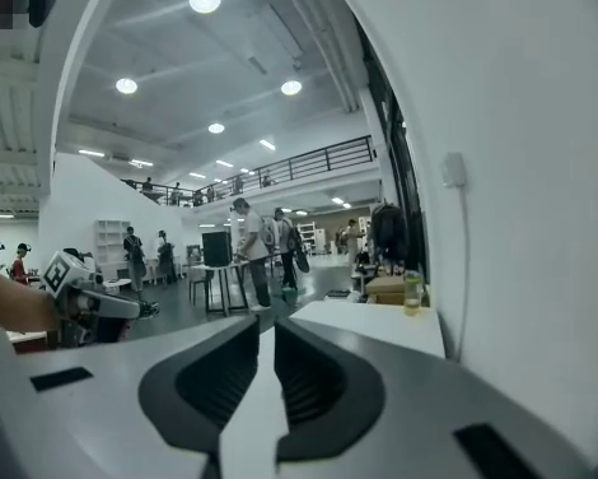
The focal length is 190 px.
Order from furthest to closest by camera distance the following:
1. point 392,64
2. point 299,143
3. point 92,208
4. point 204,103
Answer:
point 299,143
point 204,103
point 92,208
point 392,64

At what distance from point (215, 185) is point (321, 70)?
16.261ft

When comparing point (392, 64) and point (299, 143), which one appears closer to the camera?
point (392, 64)

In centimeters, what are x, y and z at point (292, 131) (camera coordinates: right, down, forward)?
(-15.0, -358.4, 586.1)

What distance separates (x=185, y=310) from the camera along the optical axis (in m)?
2.782

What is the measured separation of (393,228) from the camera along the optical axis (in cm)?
312.8

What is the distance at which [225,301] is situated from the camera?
2.817 metres

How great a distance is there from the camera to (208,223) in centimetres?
618.0

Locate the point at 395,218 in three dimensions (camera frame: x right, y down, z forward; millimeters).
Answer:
(1645, -333, 3184)

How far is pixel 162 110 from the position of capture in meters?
3.894

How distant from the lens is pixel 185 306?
2.924m

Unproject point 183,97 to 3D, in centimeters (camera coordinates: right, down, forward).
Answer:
(-297.3, -379.9, 373.9)

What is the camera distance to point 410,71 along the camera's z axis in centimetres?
55.1

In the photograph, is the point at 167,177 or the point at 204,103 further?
the point at 167,177

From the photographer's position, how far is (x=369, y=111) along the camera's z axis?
13.415 ft

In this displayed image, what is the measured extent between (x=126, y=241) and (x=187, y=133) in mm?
4084

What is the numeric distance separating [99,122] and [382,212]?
8022 millimetres

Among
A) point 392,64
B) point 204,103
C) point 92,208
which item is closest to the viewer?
point 392,64

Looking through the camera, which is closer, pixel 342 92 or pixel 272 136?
pixel 342 92

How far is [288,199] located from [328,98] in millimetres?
3395

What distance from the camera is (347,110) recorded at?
16.667 feet

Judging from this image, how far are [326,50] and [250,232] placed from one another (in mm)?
4100

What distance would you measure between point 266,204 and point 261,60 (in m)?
4.253
